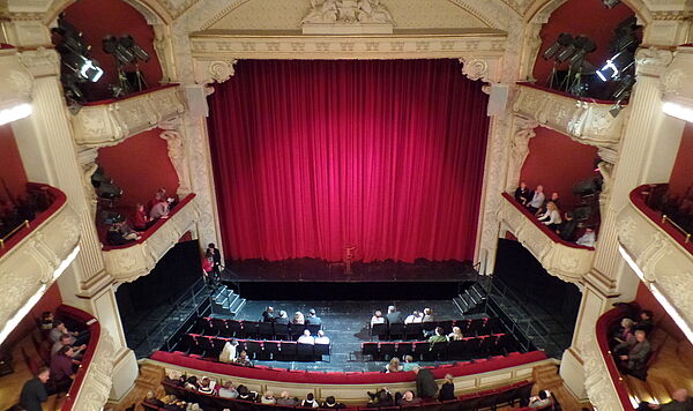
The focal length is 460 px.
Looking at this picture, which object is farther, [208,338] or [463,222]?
[463,222]

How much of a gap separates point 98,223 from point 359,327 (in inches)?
223

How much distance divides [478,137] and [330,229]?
14.0 feet

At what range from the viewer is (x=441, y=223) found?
11.7 metres

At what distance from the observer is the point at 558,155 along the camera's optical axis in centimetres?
1009

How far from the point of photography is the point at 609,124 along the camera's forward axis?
7070 millimetres

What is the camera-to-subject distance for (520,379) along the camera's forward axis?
8562 mm

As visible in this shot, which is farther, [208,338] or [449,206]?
[449,206]

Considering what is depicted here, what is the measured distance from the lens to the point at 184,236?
1113 centimetres

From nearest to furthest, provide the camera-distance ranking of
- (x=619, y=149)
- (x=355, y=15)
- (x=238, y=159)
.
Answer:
1. (x=619, y=149)
2. (x=355, y=15)
3. (x=238, y=159)

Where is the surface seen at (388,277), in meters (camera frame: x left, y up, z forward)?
(-1.03, -1.77, 11.40)

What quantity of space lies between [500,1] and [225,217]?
794 cm

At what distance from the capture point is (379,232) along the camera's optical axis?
12016mm

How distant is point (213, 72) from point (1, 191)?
457 centimetres

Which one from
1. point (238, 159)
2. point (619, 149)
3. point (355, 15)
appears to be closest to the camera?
point (619, 149)

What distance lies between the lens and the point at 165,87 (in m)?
9.42

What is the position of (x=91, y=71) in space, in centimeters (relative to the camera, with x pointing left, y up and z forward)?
(388, 205, 709)

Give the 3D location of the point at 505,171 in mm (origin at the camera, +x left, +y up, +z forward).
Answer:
(-3618, 776, 10586)

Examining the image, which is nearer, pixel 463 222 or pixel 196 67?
pixel 196 67

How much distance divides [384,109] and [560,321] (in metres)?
5.98

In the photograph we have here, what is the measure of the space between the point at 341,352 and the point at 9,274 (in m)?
6.16

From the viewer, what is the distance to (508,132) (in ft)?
33.7

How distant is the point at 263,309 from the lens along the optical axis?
36.3 feet
